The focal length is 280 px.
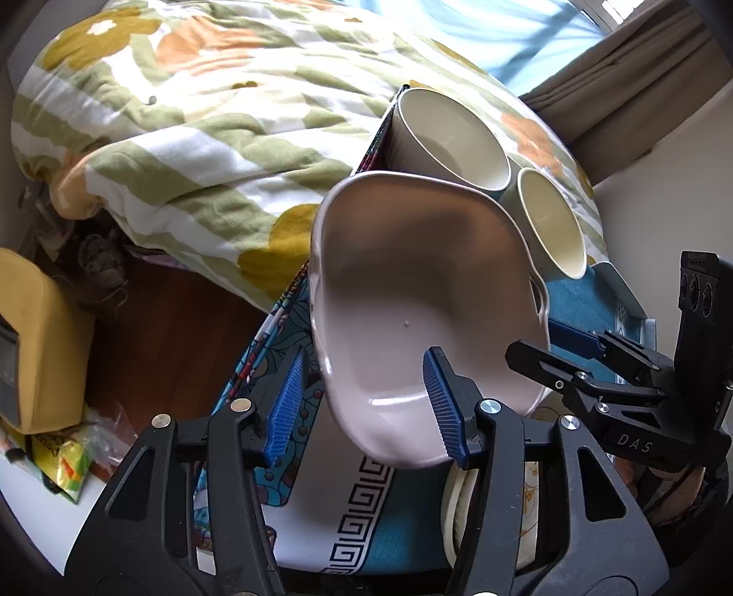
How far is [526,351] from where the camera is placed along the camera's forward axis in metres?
0.134

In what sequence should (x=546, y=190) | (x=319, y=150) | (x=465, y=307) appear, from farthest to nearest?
(x=319, y=150), (x=546, y=190), (x=465, y=307)

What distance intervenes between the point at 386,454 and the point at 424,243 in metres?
0.135

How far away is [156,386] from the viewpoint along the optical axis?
2.106 ft

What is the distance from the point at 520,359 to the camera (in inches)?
5.39

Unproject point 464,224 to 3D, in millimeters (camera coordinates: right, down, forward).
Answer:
(67, -40, 179)

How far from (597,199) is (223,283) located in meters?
1.576

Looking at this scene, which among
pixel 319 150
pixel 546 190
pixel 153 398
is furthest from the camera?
pixel 153 398

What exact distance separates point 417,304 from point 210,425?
0.154 m

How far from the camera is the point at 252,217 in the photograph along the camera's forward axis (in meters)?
0.379

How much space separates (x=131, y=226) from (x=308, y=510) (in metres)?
0.491

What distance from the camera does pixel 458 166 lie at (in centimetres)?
25.1

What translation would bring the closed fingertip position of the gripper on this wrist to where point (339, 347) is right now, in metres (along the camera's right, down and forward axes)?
(-0.014, 0.003, 0.030)

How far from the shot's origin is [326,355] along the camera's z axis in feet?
0.339

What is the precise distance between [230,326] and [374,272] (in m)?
0.731

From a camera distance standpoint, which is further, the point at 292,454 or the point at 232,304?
the point at 232,304

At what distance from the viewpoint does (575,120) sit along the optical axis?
2.845 ft

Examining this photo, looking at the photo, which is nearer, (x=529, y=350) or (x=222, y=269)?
(x=529, y=350)

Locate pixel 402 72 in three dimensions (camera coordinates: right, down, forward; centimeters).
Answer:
(9.9, -55.8, 58.9)

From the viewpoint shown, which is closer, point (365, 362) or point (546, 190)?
point (365, 362)

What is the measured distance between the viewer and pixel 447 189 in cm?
15.8

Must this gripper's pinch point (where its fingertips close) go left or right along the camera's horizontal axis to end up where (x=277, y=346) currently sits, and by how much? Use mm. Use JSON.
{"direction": "left", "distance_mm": 49}

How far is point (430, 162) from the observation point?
0.567 ft

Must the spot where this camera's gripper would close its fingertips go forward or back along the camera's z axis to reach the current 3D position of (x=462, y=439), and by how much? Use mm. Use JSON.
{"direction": "back", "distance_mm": 65}

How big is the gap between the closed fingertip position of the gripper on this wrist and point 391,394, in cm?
5.1

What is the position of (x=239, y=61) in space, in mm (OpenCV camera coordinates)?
(-276, -489, 430)

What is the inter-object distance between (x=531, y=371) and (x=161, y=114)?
58.7 centimetres
